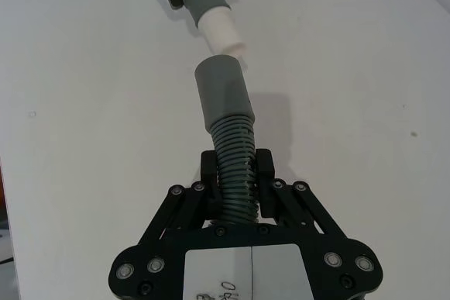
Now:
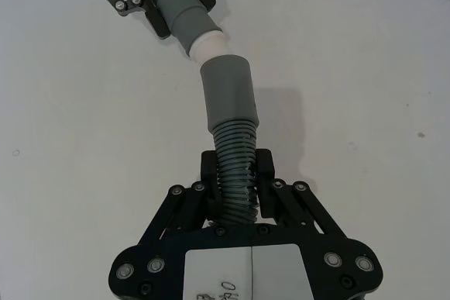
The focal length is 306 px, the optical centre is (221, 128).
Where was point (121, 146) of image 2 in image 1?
[124, 113]
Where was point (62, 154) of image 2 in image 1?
[66, 117]
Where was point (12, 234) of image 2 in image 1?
[12, 189]
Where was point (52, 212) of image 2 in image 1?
[53, 170]
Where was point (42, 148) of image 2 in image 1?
[46, 110]
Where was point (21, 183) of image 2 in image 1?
[23, 141]
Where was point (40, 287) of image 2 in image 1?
[37, 239]
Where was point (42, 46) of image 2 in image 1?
[51, 13]
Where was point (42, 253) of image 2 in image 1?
[40, 208]
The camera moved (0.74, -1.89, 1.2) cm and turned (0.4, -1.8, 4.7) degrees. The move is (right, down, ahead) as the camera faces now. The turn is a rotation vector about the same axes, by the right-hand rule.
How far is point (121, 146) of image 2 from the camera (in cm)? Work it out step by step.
Match in image 1: (124, 113)
Lens distortion: small
Without the rotation = (124, 113) rotated by (-0.4, 1.8, -4.7) degrees = (134, 123)
Disparity in y = 123 - 146 = -23 px
Pixels from centre = 123 - 128 = -5 px
Depth = (focal length * move down - pixels from centre * move ahead) / disparity = (306 * (-1.89) - (-5) * 1.2) / (-23) = (-578.34 - (-6)) / (-23) = -572.34 / (-23) = 24.9 cm
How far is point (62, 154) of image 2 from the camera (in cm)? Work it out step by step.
Match in image 1: (66, 117)
Lens distortion: small
Without the rotation = (66, 117) rotated by (-0.4, 1.8, -4.7) degrees = (78, 131)
Disparity in y = 131 - 154 = -23 px
Pixels from centre = 131 - 128 = 3 px
Depth = (focal length * move down - pixels from centre * move ahead) / disparity = (306 * (-1.89) - 3 * 1.2) / (-23) = (-578.34 - 3.6) / (-23) = -581.94 / (-23) = 25.3 cm
